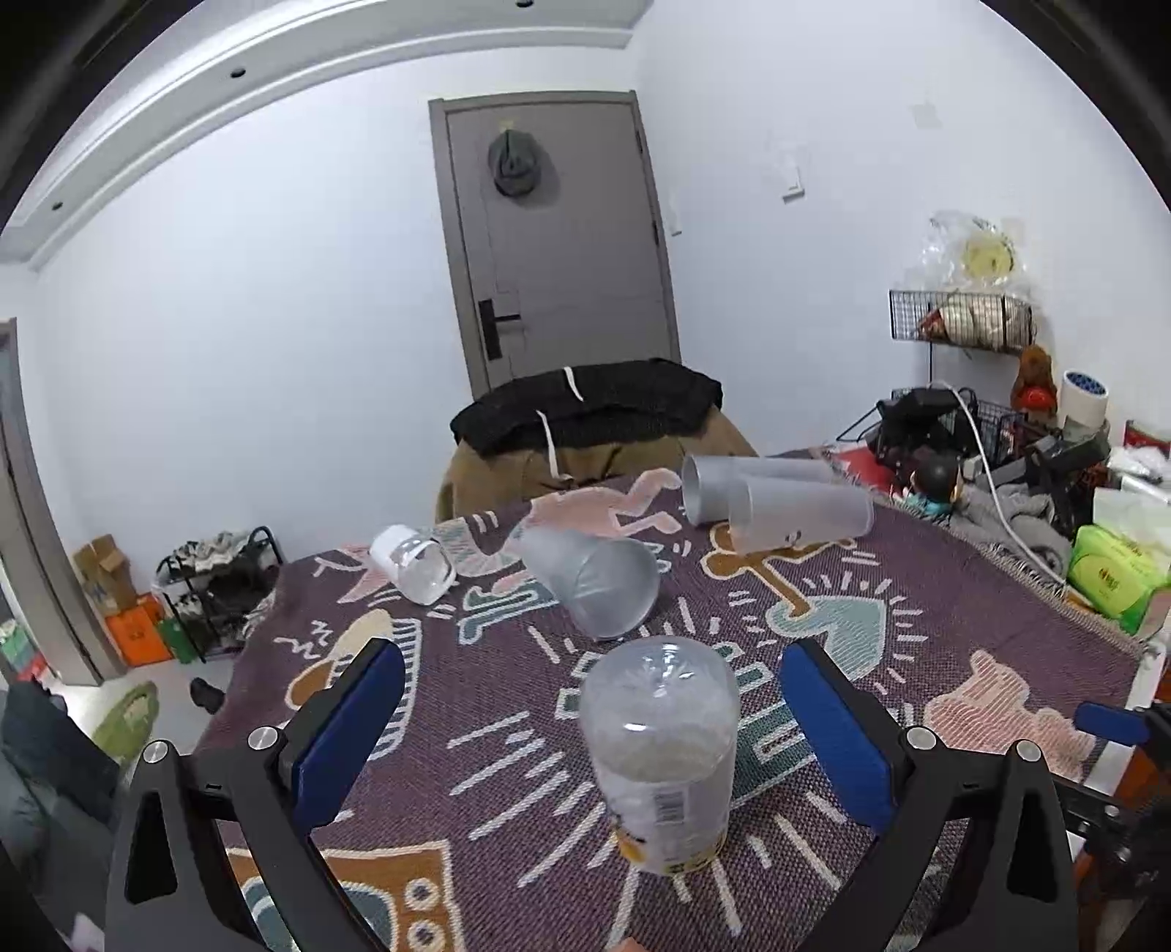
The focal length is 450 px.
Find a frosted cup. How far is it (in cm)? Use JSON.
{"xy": [604, 580], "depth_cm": 35.2}
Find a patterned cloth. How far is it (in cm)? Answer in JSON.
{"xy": [469, 834], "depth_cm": 20.9}
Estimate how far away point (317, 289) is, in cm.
132.9
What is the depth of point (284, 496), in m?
1.552
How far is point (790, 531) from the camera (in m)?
0.415
